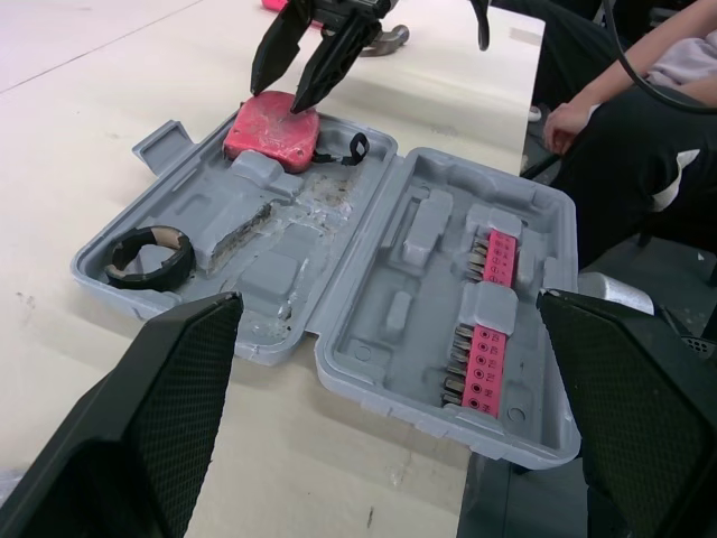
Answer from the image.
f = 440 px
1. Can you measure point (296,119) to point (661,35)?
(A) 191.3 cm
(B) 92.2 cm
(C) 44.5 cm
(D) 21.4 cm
B
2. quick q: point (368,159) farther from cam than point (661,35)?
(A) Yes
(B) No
B
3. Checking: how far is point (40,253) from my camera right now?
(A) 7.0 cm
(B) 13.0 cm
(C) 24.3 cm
C
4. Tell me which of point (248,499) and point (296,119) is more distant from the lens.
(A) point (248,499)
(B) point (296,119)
B
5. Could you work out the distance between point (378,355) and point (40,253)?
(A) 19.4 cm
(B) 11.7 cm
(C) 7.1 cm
A
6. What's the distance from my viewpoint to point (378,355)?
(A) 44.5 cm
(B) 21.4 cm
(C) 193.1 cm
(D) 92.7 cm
B
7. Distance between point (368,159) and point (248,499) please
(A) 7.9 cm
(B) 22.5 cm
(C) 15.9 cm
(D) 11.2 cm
B
